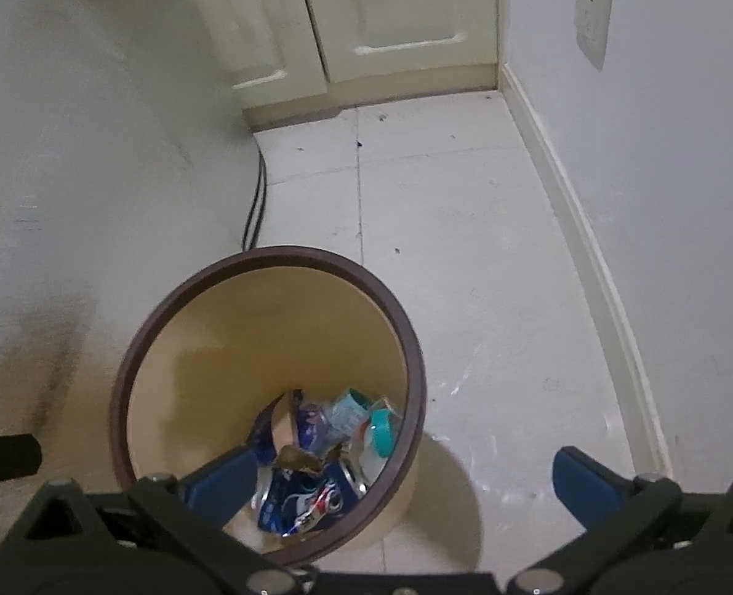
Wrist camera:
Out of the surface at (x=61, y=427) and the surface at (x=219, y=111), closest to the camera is the surface at (x=61, y=427).
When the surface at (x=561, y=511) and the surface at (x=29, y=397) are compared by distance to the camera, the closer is the surface at (x=29, y=397).
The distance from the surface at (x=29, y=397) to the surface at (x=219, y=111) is 552mm.
